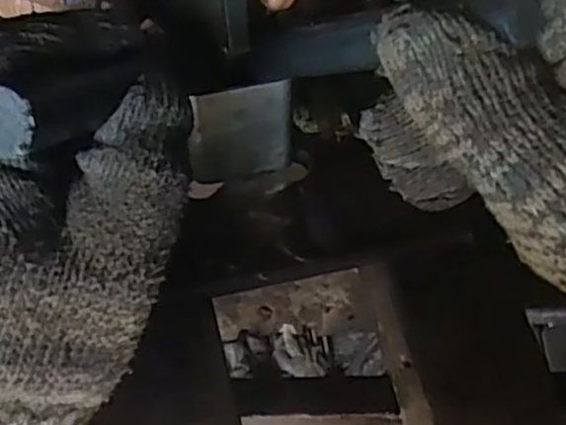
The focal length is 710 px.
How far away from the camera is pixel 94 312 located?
0.189 meters

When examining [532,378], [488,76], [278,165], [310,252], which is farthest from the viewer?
[310,252]

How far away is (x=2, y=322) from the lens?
17.6cm

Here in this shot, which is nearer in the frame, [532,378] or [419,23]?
[419,23]

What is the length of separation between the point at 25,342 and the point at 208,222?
121 millimetres

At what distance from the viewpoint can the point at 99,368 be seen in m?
0.197

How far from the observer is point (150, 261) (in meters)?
0.196

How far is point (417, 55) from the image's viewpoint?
18.2cm

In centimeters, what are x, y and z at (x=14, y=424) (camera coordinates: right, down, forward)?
(-7.2, 5.7, 19.0)

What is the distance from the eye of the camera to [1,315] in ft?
0.577

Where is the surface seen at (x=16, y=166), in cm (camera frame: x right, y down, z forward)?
(-6.7, -1.1, 17.6)

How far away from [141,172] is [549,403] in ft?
0.554

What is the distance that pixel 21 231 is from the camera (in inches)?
7.03

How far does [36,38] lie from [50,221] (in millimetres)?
48

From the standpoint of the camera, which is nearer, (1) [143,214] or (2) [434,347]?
(1) [143,214]

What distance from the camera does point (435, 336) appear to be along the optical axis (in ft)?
0.891

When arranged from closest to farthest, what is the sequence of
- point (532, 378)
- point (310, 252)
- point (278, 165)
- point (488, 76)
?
point (488, 76)
point (532, 378)
point (278, 165)
point (310, 252)

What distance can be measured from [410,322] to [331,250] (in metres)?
0.105

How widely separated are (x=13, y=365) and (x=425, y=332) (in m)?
0.154

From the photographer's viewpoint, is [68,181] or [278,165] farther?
[278,165]

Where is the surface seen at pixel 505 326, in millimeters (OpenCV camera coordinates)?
(85, 43, 275)

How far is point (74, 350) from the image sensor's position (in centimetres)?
18.9

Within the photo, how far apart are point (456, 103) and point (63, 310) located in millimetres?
113
